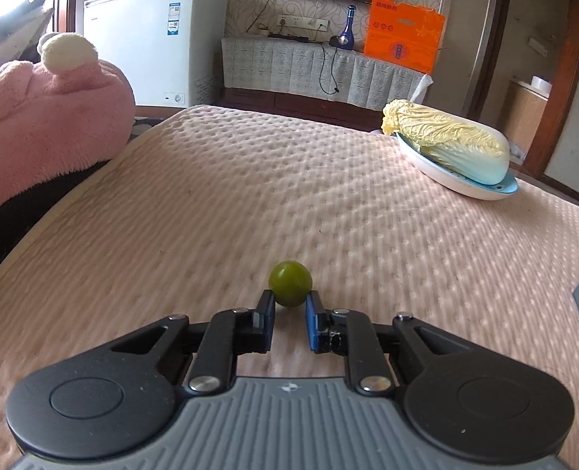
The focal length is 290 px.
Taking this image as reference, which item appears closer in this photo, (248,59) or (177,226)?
(177,226)

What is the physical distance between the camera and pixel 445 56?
1491mm

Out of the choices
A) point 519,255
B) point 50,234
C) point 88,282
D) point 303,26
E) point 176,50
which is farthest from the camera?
point 303,26

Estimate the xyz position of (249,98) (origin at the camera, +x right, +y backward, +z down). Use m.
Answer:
(-0.242, -1.616, -0.833)

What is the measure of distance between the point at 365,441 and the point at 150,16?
1.801m

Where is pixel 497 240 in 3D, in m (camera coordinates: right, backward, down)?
(0.233, -0.263, 0.007)

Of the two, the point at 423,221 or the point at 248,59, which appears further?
the point at 248,59

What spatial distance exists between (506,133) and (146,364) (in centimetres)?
370.7

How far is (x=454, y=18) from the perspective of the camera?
1297 mm

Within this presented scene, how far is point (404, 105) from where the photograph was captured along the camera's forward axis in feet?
1.146

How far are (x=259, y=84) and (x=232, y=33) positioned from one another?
59.7 centimetres

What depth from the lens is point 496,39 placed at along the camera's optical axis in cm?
204.5

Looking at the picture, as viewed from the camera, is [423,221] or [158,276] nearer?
[158,276]

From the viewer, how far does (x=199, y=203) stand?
0.242 metres

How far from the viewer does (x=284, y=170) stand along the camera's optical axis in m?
0.303

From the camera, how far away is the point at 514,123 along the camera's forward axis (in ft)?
7.646

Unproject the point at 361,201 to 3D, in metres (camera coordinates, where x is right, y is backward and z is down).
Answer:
(0.071, -0.279, -0.033)

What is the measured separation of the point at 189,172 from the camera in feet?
0.913

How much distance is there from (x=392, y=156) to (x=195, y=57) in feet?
4.798

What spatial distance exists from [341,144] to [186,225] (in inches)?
9.75

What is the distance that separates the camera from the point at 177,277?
18.1cm

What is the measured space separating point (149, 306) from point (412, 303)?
6.96 inches

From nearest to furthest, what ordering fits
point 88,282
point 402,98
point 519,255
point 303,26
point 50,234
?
1. point 88,282
2. point 50,234
3. point 519,255
4. point 402,98
5. point 303,26
